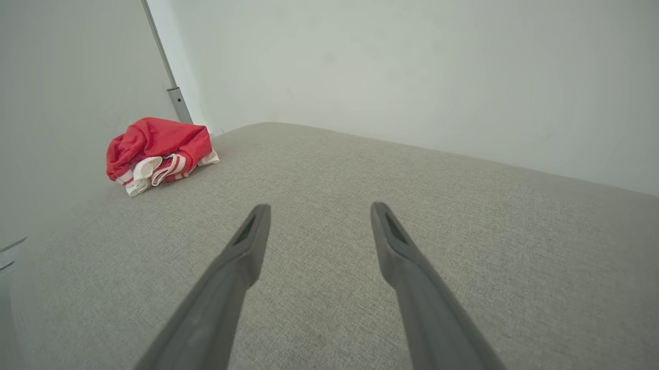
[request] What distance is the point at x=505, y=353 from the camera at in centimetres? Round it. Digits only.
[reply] 13
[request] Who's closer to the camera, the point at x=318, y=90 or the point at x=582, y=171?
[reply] point at x=582, y=171
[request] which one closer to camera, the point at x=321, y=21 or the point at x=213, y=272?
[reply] point at x=213, y=272
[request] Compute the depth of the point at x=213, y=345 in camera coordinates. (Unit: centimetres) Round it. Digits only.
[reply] 6
